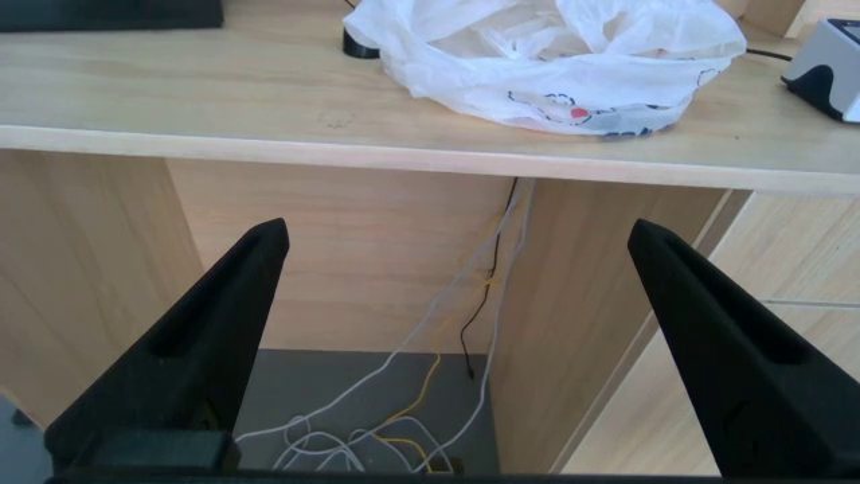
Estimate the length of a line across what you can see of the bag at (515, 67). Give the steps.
Real size ≈ 30.4 cm
Opposite edges: (386, 67), (726, 67)
Size in the image = 726 − 386 = 340 px
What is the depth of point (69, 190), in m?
0.620
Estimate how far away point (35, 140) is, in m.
0.319
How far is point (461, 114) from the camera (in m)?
0.377
